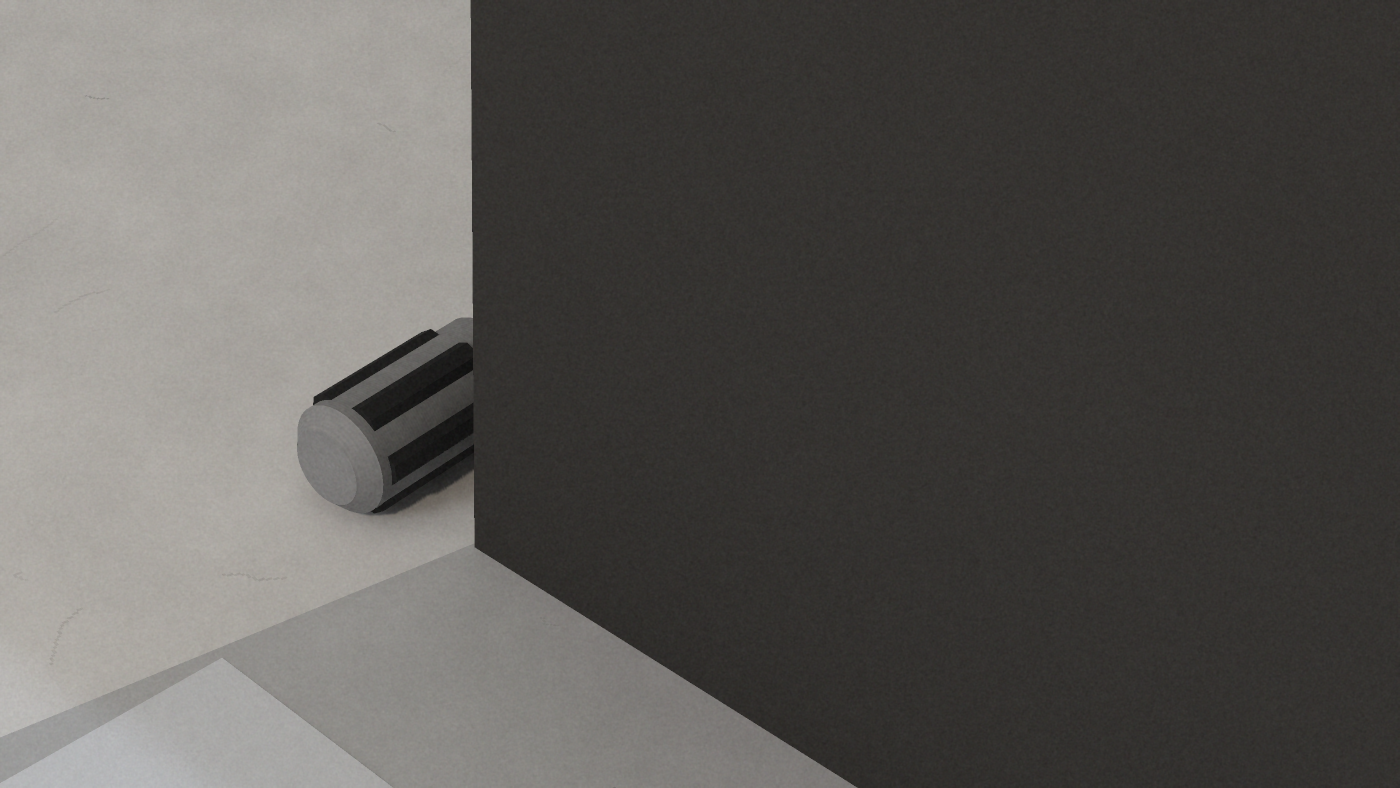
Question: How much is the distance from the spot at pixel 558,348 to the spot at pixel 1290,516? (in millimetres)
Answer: 127 millimeters.

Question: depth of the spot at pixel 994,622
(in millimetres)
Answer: 408 millimeters.

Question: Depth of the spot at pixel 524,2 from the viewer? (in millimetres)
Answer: 420 millimeters.

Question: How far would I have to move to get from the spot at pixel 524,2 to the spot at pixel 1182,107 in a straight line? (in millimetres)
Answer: 110 millimeters.

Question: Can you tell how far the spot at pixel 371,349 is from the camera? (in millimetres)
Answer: 534 millimeters.

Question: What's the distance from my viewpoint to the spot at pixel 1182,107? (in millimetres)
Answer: 348 millimeters.

